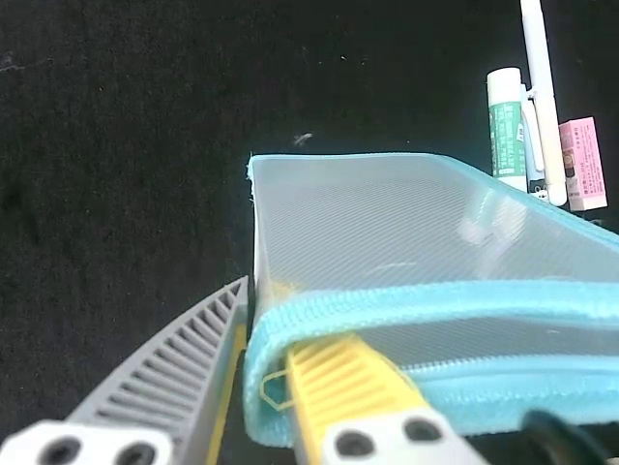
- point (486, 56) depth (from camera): 29 centimeters
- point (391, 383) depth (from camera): 9 centimeters
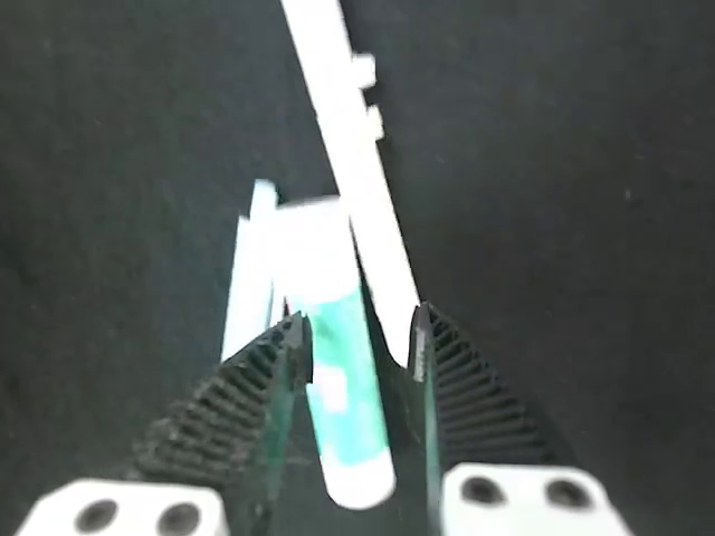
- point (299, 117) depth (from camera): 14 centimeters
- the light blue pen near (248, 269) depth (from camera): 15 centimeters
